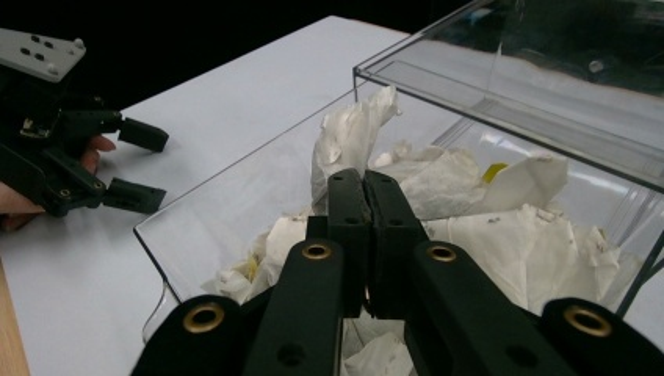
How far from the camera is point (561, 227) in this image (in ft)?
0.464

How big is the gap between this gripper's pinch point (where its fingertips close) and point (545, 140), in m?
0.079

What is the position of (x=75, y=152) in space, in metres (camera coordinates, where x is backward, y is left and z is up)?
(-0.299, 0.226, 0.031)

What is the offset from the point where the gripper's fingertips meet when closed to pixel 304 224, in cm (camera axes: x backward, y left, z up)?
(-6.8, 2.3, -1.3)

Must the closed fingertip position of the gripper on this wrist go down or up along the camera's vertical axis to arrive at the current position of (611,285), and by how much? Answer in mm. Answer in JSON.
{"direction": "down", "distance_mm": 29}

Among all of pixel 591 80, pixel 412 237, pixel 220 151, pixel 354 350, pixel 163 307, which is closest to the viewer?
pixel 412 237

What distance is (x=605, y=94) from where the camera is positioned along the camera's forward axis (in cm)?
27.2

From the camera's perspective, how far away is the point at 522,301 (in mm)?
139

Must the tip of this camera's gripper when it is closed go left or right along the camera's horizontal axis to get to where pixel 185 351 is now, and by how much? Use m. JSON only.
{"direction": "left", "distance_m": 0.030}

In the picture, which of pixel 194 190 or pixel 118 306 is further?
pixel 194 190

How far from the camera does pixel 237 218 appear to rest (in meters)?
0.277

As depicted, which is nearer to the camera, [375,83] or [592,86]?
[375,83]

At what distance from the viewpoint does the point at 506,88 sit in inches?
12.79

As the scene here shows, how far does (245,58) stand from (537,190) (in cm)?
43.4

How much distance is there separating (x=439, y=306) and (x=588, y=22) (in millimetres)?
288

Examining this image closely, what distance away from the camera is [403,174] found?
0.194 meters

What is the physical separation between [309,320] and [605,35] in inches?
12.12

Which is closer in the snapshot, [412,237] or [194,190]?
[412,237]

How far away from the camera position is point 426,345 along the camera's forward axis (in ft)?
0.226

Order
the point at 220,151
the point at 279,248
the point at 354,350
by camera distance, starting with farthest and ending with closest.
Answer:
the point at 220,151, the point at 279,248, the point at 354,350

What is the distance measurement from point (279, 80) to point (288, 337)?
0.412 metres

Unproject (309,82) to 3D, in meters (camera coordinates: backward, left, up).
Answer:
(-0.416, 0.027, 0.129)

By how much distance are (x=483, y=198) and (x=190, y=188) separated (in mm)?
249

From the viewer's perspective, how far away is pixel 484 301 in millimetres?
58

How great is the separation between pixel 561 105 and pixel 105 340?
39.8 centimetres

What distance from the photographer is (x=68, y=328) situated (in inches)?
8.76

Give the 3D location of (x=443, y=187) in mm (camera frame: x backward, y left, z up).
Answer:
(-180, -60, 0)
